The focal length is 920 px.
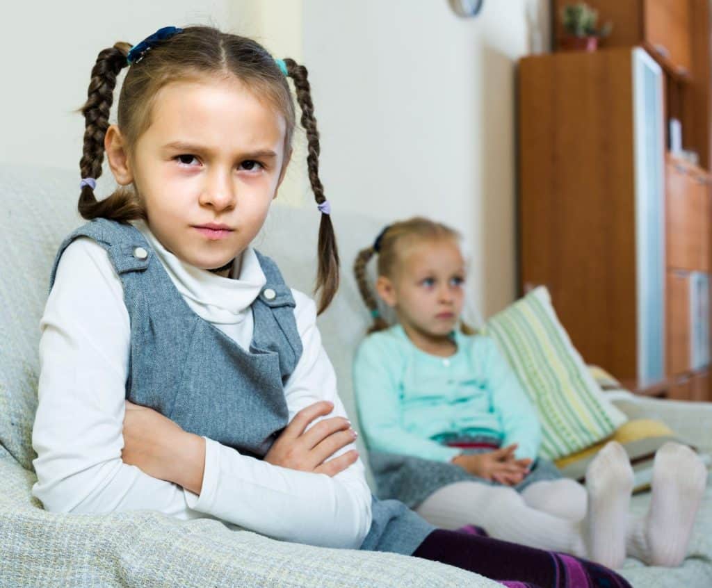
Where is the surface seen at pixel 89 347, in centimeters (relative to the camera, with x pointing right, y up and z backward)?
(-26, -5, -89)

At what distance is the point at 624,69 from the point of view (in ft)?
11.7

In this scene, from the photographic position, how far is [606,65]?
3.59 metres

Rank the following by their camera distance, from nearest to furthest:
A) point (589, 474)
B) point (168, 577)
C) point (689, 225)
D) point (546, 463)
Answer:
point (168, 577), point (589, 474), point (546, 463), point (689, 225)

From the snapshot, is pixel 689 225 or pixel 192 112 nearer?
pixel 192 112

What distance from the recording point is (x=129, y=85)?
1027 mm

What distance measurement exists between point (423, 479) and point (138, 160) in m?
0.84

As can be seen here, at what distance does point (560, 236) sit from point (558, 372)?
1757 millimetres

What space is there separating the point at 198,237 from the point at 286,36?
122 centimetres

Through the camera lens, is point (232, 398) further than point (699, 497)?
No

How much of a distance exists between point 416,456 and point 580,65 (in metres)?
2.45

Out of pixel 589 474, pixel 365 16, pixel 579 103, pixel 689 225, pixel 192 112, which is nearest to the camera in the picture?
pixel 192 112

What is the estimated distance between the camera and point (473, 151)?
3455 mm

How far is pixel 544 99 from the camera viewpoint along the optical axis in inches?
147

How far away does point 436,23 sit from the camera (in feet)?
10.3

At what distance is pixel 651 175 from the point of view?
12.3 ft

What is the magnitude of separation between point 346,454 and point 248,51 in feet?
1.57

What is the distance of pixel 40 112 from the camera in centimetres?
158

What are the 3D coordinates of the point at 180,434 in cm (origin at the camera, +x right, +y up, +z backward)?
(-18, -14, -94)

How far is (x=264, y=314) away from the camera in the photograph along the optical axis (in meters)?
1.10

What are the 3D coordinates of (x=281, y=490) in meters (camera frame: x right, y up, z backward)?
(-0.08, -0.21, -0.96)

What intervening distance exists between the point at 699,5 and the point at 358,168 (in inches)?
120
